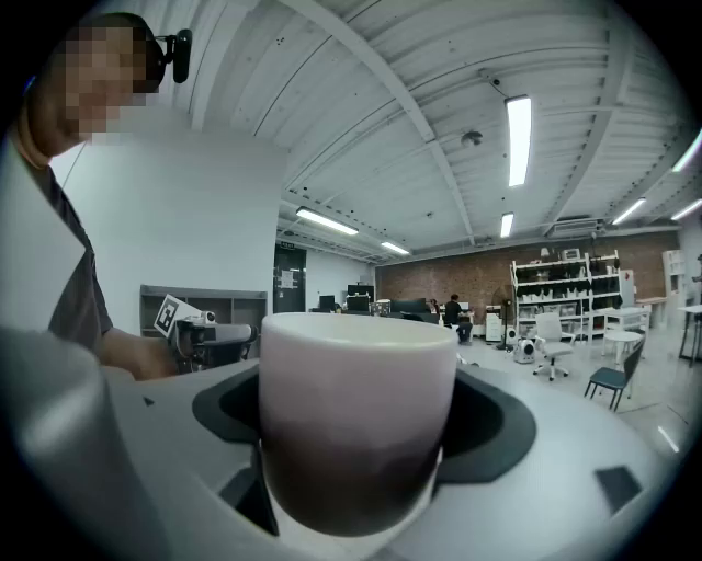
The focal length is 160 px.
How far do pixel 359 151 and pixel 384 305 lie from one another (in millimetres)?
2530

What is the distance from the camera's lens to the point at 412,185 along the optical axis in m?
2.25

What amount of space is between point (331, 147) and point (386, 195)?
1270 mm

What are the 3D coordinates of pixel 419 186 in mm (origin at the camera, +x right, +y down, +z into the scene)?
(1004, -1426, 2247)

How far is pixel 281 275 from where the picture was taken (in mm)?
4197

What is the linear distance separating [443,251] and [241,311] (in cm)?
539.3

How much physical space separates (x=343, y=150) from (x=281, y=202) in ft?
4.09

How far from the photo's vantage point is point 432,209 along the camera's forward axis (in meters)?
2.90

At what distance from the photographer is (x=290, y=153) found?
62.31 inches

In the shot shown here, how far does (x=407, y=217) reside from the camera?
3.27 meters

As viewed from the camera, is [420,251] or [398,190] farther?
[420,251]

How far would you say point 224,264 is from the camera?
110.1 cm

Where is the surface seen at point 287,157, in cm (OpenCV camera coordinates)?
(-78.2, -145.7, 162.7)

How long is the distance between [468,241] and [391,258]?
8.690ft

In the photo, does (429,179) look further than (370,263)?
No

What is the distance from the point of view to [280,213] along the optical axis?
2.92 metres

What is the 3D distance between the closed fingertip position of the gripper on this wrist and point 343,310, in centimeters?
357.0

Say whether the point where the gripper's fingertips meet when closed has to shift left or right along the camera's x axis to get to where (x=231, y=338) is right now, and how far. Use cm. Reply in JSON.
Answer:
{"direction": "left", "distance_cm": 17.7}

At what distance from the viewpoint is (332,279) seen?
5277 millimetres

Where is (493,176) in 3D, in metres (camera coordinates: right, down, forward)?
(2.014, -1.493, 1.744)

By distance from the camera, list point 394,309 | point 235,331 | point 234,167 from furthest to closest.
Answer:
point 394,309, point 234,167, point 235,331

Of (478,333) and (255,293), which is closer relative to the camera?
(255,293)

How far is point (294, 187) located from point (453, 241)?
4221 mm

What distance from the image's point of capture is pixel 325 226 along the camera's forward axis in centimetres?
370.6

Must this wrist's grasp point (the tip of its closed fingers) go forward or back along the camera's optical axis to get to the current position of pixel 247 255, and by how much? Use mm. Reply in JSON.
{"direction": "forward", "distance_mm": 1133}

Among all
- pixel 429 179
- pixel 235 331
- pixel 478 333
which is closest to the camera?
pixel 235 331

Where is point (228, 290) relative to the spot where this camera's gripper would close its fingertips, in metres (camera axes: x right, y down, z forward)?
(-0.964, 0.033, 1.001)
